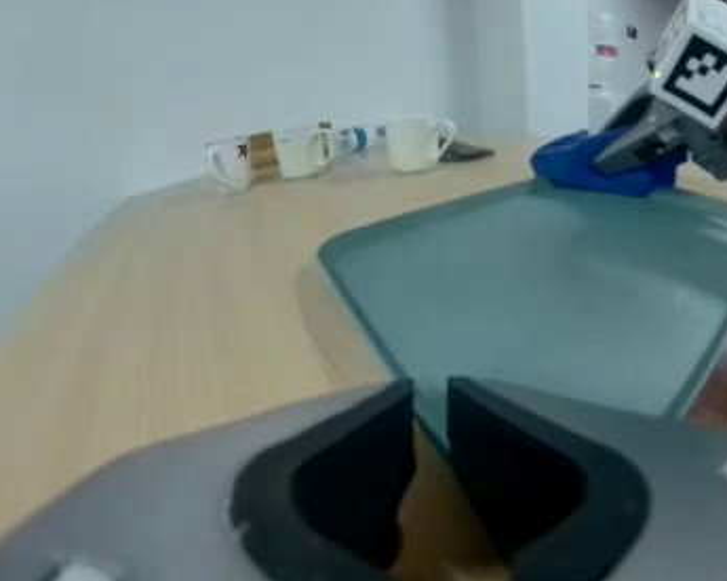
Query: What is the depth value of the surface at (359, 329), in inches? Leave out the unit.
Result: 7.2
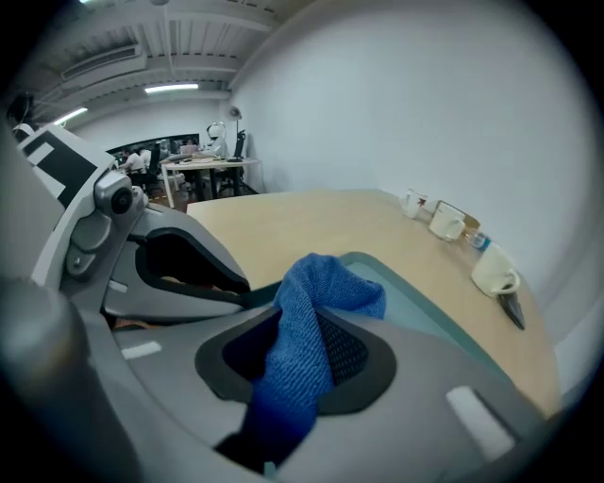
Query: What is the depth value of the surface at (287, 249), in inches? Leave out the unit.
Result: 8.4
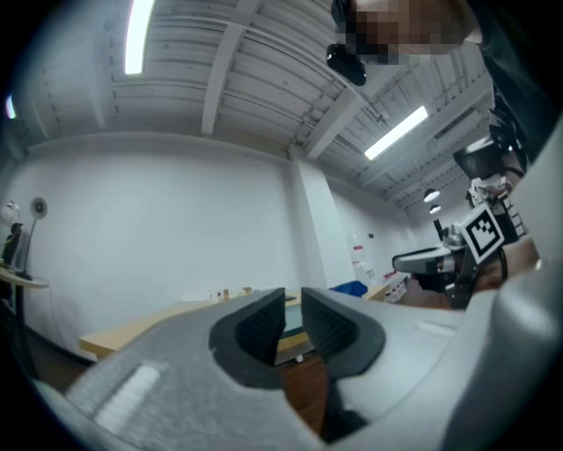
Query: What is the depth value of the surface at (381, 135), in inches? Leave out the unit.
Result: 73.3
